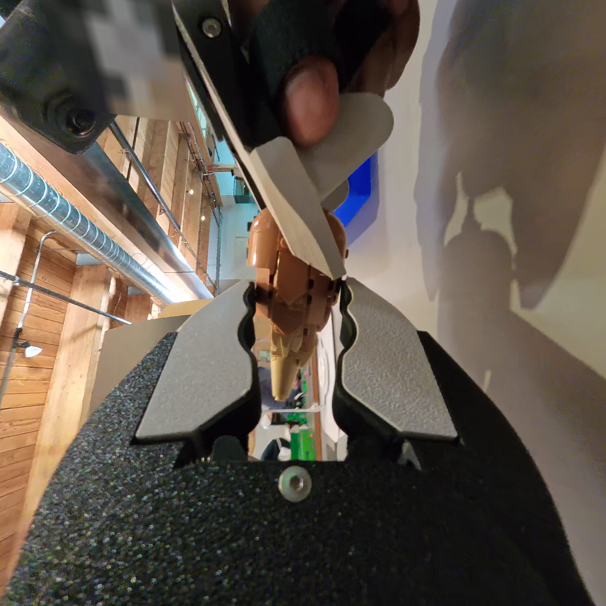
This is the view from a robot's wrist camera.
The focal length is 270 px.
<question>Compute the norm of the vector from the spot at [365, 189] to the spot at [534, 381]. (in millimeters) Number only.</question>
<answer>226</answer>
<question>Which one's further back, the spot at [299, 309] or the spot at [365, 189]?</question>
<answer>spot at [365, 189]</answer>
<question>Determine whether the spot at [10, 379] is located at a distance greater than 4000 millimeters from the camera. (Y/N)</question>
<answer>N.</answer>
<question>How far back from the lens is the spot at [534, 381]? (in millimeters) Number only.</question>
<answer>106</answer>
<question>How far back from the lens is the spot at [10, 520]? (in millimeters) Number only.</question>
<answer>2472</answer>
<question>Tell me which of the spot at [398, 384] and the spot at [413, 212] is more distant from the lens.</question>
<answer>spot at [413, 212]</answer>
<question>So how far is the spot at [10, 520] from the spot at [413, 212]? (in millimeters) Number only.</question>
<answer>4194</answer>
